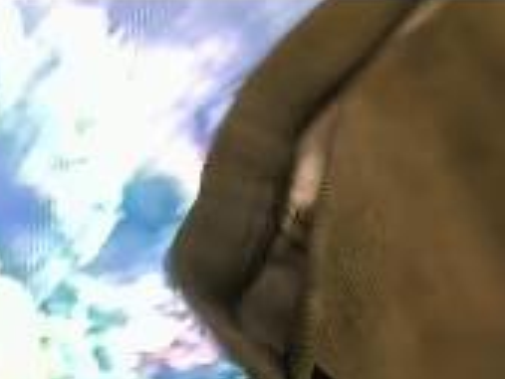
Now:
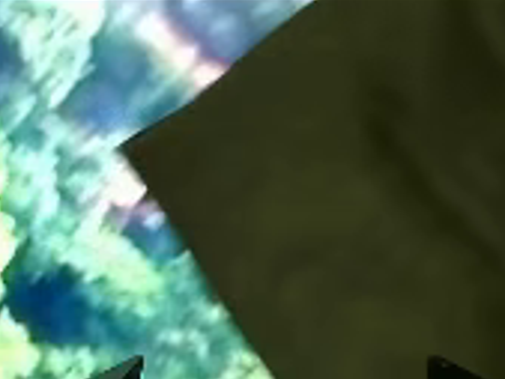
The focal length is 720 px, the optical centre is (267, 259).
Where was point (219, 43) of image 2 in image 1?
moved
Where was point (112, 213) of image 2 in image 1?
moved
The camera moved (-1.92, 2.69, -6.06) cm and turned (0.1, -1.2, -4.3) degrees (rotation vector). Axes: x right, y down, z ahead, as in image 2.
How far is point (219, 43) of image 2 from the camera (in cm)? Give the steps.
In image 1: it moved, so can't triangulate
Depth by eye ≈ 25.2 cm
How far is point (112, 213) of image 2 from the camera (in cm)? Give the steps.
In image 1: it moved, so can't triangulate
Depth by eye ≈ 24.3 cm
